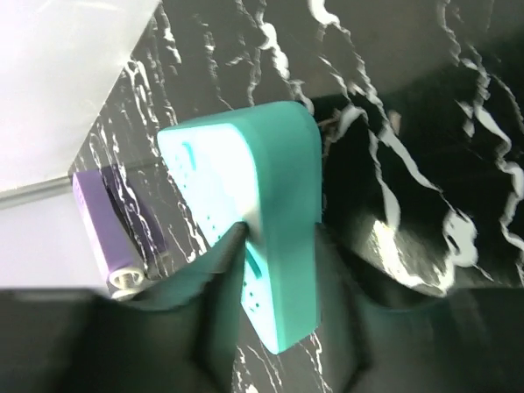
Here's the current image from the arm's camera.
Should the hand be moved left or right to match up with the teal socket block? left
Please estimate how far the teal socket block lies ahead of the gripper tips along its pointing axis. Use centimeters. around 0.5 cm
